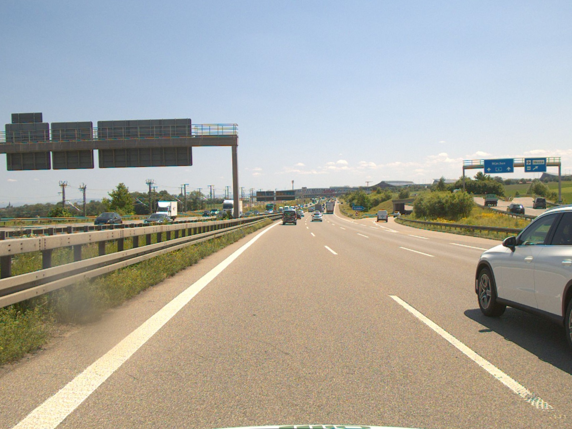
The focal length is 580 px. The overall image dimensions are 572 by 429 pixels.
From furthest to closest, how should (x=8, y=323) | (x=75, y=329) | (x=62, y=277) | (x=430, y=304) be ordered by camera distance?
(x=430, y=304)
(x=62, y=277)
(x=75, y=329)
(x=8, y=323)

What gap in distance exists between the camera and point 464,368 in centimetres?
592

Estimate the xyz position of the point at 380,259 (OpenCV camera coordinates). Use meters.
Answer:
(3.42, 1.54, 20.94)

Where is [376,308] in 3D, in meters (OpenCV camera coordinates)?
(1.52, 1.50, 9.62)

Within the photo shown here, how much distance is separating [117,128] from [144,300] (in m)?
46.6

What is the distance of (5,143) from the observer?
55857 millimetres

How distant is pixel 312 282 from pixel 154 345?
6.83 m

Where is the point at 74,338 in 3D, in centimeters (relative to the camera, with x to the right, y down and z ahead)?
(-260, 146, 714)

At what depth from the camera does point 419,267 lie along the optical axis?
56.9 feet

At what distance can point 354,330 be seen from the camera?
784 centimetres

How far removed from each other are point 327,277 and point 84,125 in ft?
154

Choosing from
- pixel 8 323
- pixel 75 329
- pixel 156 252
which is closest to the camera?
pixel 8 323

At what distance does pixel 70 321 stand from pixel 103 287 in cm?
147

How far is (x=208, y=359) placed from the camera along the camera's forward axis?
611cm

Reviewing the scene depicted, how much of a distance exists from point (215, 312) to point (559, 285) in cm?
502

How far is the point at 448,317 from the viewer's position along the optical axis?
8.79 metres

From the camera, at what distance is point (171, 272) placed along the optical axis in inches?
537

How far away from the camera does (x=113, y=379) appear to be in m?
5.47

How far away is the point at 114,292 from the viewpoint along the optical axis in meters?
9.51

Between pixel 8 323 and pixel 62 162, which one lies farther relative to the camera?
pixel 62 162

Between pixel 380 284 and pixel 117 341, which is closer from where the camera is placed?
pixel 117 341

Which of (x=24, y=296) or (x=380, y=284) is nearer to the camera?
(x=24, y=296)

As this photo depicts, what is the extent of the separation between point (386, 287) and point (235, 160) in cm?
4228
